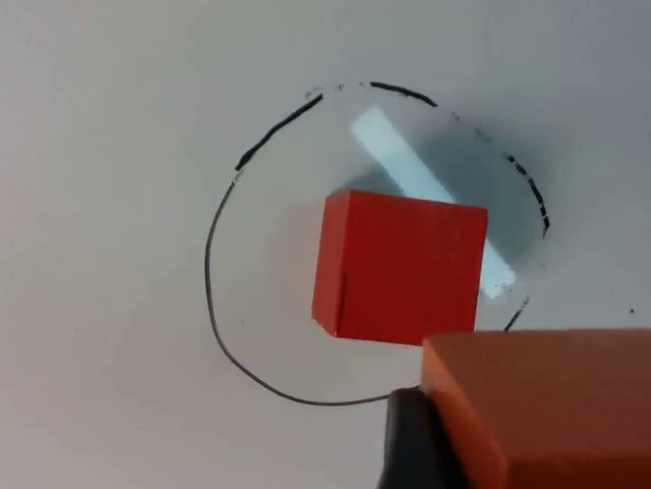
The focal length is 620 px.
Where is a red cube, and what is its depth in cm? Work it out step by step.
Position in the image: (402, 267)
Edge pixels: (389, 342), (408, 198)
Apparent size = sqrt((408 - 389)**2 + (342 - 198)**2) = 145 px
True size ~ 4.9 cm
Depth = focal length * true size / apparent size = 620 * 4.9 / 145 = 21.0 cm
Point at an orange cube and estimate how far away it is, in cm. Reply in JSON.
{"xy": [549, 409], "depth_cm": 8.6}
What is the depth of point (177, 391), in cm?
25.1
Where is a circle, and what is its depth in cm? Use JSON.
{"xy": [209, 276], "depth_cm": 25.2}
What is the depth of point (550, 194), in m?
0.275
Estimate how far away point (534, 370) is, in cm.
10.1
